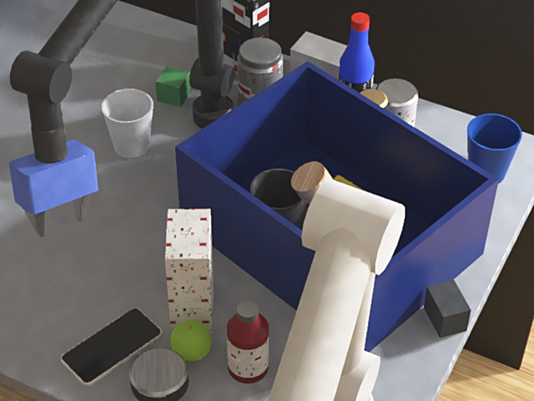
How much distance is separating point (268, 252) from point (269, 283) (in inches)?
2.71

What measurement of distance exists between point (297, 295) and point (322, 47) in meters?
0.560

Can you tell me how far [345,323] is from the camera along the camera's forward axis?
1.306 meters

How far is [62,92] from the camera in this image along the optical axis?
1553 mm

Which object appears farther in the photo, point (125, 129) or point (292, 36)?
point (292, 36)

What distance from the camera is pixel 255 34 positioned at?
6.868ft

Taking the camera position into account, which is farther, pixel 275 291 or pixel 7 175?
pixel 7 175

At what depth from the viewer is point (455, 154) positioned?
70.61 inches

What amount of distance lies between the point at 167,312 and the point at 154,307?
2.2 cm

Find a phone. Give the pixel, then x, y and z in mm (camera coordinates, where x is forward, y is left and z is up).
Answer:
(111, 347), at (1730, 233, -219)

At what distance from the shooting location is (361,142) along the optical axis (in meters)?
1.941

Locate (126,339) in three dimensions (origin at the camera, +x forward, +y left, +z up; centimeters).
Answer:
(174.0, 21.1, -20.9)

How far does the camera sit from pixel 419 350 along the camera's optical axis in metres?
1.740

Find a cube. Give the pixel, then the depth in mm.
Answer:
(173,86), 2094 mm

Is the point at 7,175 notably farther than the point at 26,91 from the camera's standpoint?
Yes

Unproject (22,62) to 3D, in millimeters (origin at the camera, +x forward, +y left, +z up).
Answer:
(1530, 324, 183)

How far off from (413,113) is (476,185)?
0.259 m

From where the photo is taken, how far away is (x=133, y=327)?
1.756m

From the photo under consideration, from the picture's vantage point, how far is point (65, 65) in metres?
1.538
